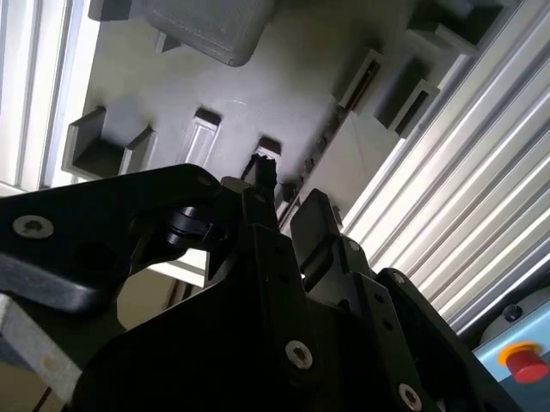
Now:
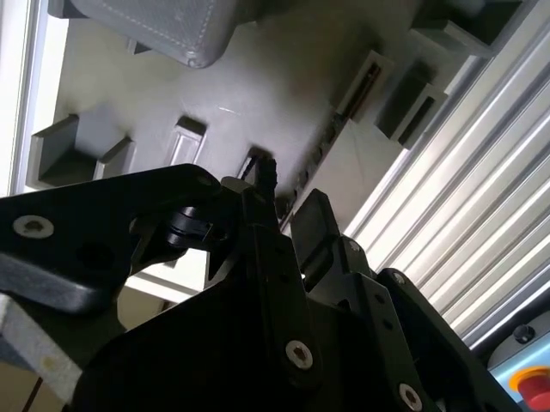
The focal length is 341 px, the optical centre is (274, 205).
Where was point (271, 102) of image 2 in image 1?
[280, 96]
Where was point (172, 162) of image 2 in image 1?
[189, 151]
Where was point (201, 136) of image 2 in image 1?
[216, 127]
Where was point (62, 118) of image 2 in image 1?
[91, 111]
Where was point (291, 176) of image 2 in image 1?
[298, 164]
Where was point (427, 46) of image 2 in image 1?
[421, 46]
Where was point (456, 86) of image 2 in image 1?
[448, 82]
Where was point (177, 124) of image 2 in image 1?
[195, 115]
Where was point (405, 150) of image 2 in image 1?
[402, 140]
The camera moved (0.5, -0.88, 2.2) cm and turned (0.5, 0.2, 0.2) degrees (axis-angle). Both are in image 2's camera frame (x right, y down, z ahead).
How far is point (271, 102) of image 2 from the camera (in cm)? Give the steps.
Same point in image 1: (280, 96)
Lens distortion: small
Corrected for the turn = (280, 96) rotated by (-0.5, -0.2, -0.2) degrees = (278, 99)
Parallax in x = 278 - 271 = 7 px, too small to triangulate
Depth ~ 20.3 cm
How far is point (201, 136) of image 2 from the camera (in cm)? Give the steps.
Same point in image 1: (216, 127)
Lens distortion: small
Corrected for the turn = (216, 127) rotated by (-0.5, -0.2, -0.2) degrees = (215, 130)
Parallax in x = 215 - 201 = 14 px
Pixels from centre = 215 - 274 = -59 px
Depth = (focal length * move right - pixels from centre * move ahead) / parallax = (341 * 0.5 - (-59) * 2.2) / 14 = (170.5 - (-129.8)) / 14 = 300.3 / 14 = 21.4 cm
